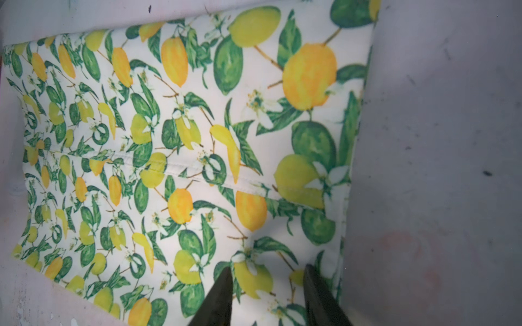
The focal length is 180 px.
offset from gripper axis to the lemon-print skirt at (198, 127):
Left: 0.039 metres / up: 0.059 metres.
